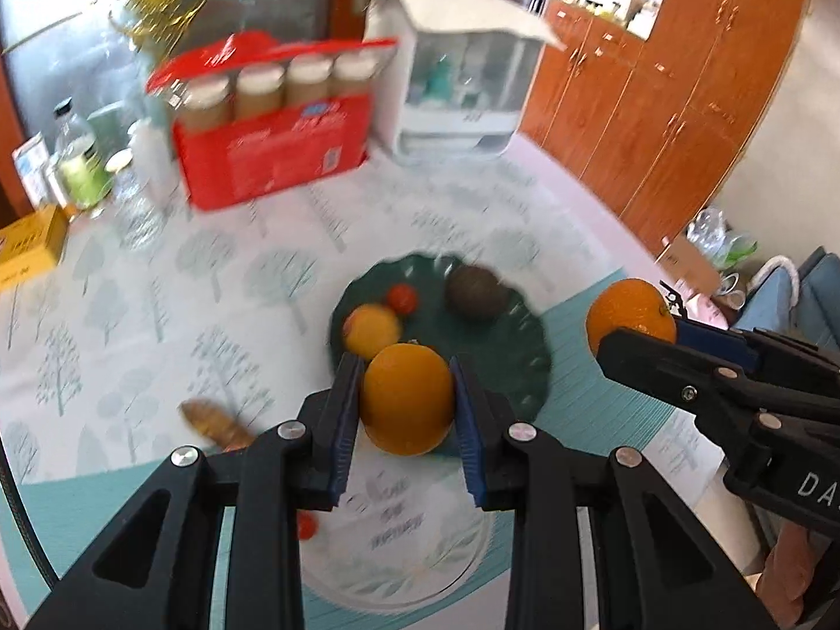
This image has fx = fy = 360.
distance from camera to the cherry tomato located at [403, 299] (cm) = 39
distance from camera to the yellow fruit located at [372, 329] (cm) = 33
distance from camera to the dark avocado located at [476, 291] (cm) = 38
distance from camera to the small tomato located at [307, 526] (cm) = 24
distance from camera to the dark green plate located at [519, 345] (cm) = 39
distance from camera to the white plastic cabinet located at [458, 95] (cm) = 53
